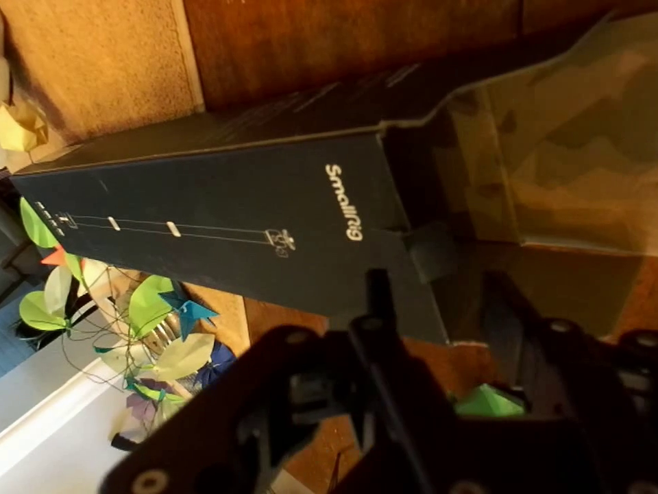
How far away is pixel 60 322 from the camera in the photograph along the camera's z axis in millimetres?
577

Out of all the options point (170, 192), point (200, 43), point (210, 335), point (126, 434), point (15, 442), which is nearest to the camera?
point (170, 192)

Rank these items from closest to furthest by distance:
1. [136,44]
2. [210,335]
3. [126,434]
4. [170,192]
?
[170,192], [136,44], [210,335], [126,434]

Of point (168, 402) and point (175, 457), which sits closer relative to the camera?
point (175, 457)

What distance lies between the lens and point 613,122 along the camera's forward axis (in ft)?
0.544

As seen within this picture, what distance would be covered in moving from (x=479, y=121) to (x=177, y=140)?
0.154 meters

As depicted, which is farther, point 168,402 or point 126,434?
point 126,434

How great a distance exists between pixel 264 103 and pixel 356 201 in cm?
12.0

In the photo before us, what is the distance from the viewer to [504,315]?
0.141m

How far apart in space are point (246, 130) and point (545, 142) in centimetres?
12.2

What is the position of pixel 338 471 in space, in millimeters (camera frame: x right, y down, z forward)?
(10, 244, 546)

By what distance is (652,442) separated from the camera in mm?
77

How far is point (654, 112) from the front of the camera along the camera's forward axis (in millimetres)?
156

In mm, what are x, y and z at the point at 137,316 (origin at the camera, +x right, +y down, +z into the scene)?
(-200, 73, 531)

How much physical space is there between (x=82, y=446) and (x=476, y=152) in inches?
72.64

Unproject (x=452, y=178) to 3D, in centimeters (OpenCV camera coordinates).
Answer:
(5.5, -3.1, 22.2)

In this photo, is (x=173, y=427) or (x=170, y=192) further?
(x=170, y=192)

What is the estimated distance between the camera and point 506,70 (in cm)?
14.7

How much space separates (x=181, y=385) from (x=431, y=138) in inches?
18.30

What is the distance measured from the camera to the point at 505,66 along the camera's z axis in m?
0.150

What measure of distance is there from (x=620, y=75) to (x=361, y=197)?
90mm

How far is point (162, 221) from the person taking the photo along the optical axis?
11.31 inches

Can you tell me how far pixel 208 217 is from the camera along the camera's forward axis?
24.8cm
